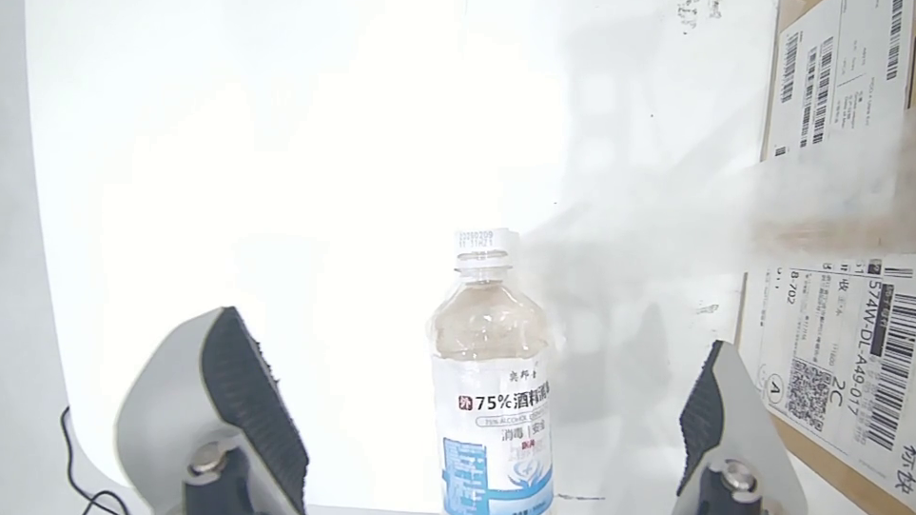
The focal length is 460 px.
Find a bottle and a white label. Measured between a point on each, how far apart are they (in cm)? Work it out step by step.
Bottle: pixel (488, 334), depth ≈ 21.4 cm
White label: pixel (493, 407), depth ≈ 21.5 cm
Offset across the image ≈ 3.5 cm
Depth offset = 21.5 − 21.4 = 0.1 cm
Straight-line distance = √(offset across the image² + depth offset²) = √(3.5² + 0.1²) = 3.5 cm
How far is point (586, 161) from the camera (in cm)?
26.1
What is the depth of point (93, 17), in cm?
25.3
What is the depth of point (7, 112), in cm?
87.9
